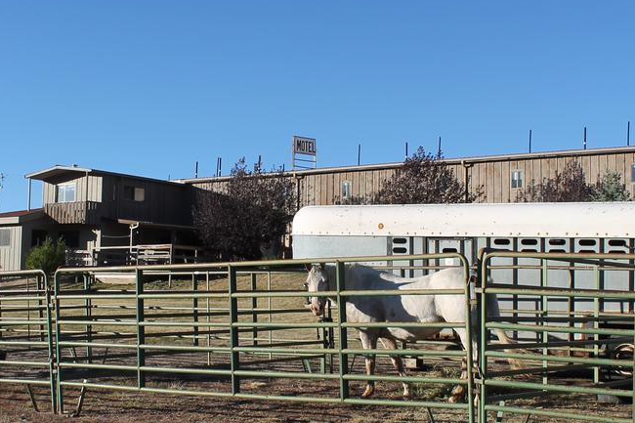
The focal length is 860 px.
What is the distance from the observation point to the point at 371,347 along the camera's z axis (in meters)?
10.2

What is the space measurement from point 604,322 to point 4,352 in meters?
7.74

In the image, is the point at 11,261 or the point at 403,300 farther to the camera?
the point at 11,261

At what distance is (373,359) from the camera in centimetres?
957

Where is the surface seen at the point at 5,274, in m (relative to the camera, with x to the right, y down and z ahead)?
(-3.67, 0.74, 9.82)

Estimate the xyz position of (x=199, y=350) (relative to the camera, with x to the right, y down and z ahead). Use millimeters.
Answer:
(-1236, 1457, 8889)

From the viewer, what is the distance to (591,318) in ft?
26.3

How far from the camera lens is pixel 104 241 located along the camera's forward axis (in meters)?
42.8

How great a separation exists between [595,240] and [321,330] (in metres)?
4.68

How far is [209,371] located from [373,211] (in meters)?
7.60

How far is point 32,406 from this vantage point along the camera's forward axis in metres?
9.55

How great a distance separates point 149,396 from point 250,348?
2339 mm

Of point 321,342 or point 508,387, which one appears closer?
point 508,387

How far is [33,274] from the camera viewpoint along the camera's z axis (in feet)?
30.0

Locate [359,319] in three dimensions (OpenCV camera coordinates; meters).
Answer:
(0.51, 1.33, 10.53)

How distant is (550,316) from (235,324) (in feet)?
10.1

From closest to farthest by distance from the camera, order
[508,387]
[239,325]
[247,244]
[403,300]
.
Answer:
[508,387] → [239,325] → [403,300] → [247,244]

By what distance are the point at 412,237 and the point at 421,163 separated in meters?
24.1

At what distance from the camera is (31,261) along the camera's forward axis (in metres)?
35.9

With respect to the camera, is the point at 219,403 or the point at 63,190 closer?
the point at 219,403

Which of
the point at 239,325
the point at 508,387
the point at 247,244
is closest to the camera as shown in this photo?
the point at 508,387

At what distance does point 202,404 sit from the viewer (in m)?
9.48

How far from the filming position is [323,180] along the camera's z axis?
4578 centimetres
